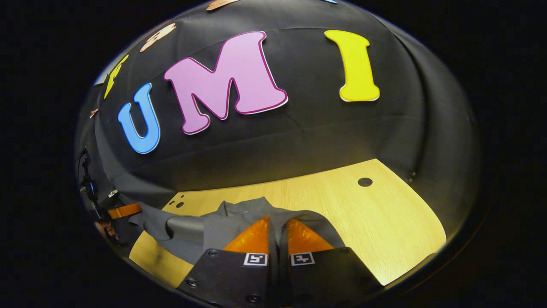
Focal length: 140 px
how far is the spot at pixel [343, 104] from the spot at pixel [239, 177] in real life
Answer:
The distance is about 48.9 centimeters.
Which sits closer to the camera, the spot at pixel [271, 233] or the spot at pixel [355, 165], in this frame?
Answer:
That's the spot at pixel [271, 233].
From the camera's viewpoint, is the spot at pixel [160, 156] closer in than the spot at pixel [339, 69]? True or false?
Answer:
false
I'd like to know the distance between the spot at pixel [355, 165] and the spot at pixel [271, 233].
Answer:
I'd say 52.4 centimeters.
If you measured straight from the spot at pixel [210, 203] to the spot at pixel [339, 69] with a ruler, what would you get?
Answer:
They're about 73.0 centimeters apart.
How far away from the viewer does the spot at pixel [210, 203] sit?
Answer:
Approximately 52.3 centimeters.
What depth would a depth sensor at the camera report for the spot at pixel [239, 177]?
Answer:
The depth is 54.8 centimeters.
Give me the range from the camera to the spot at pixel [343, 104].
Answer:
I'd say 34.6 centimeters.
